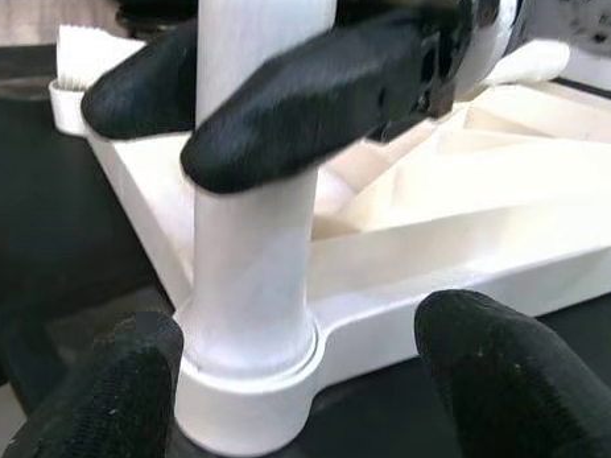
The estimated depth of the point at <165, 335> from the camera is 9.1 cm.
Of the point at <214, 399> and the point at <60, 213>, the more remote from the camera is the point at <60, 213>.
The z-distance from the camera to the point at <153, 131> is 14.6 cm.
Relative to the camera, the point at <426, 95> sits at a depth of 14.9 cm.
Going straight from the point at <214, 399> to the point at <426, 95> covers 11.1 cm.
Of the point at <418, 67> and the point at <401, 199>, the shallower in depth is the point at <418, 67>.
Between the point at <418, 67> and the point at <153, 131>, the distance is 7.2 cm.
